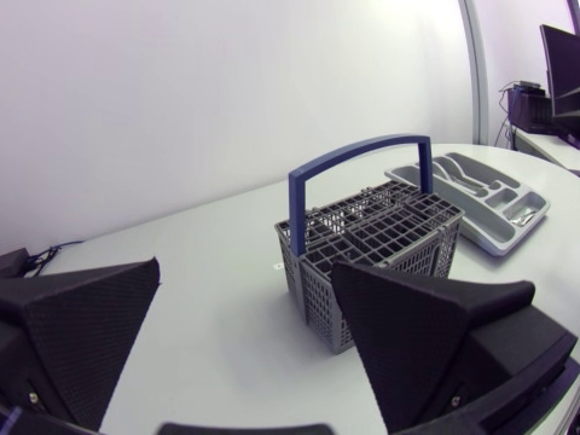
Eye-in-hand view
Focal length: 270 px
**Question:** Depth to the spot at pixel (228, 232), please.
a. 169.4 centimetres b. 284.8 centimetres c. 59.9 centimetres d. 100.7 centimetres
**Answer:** c

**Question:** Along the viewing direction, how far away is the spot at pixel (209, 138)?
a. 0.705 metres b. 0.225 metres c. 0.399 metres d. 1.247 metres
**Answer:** a

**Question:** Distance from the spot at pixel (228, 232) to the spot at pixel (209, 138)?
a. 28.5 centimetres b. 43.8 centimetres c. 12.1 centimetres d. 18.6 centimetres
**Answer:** a

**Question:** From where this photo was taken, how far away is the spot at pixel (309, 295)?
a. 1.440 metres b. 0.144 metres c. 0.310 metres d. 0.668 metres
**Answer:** c

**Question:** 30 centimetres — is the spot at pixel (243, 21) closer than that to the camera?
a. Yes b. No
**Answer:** b

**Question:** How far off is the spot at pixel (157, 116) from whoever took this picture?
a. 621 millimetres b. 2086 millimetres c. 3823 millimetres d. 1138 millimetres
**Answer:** a

